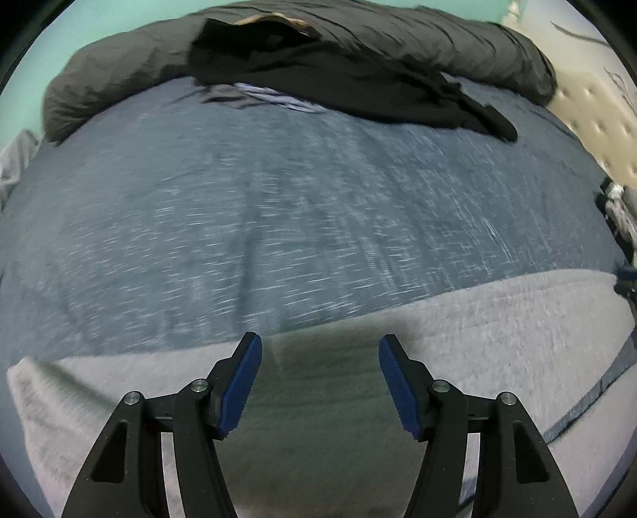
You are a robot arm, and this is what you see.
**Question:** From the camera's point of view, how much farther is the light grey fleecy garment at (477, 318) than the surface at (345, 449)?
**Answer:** 0.042 m

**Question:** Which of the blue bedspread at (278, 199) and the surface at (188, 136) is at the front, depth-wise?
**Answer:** the blue bedspread at (278, 199)

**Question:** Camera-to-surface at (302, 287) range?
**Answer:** 0.166 m

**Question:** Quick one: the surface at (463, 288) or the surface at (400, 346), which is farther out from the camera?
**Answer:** the surface at (463, 288)

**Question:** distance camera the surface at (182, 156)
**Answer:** 0.231 m

